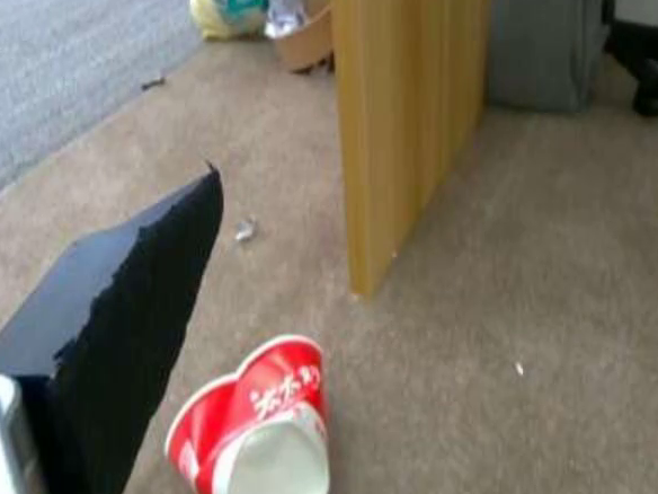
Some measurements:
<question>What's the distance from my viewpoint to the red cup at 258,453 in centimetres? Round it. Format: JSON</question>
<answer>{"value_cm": 44}</answer>
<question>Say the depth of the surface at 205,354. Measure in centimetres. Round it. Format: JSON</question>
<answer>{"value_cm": 61}</answer>
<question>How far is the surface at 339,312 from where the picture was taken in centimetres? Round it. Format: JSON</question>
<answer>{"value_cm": 62}</answer>
